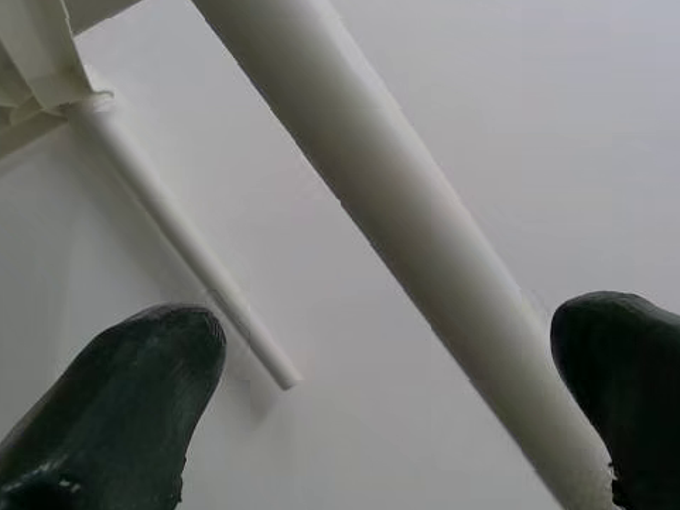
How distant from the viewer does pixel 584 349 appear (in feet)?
0.31

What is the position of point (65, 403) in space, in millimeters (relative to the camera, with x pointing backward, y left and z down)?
(-65, 31, 17)

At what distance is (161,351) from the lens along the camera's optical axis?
0.07 meters

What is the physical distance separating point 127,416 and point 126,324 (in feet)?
0.06

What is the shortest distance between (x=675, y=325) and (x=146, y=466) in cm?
7.2

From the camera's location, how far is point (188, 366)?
0.270 ft

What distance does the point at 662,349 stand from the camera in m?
0.07

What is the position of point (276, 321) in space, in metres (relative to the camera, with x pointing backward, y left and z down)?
(-0.478, 0.053, 0.056)

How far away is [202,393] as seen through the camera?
0.09 metres

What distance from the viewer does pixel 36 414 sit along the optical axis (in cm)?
6.6

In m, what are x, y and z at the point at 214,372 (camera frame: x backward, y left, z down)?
(-0.100, 0.022, 0.020)

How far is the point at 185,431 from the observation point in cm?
8.7

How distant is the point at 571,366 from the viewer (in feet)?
0.32

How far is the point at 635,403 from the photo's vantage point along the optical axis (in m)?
0.08
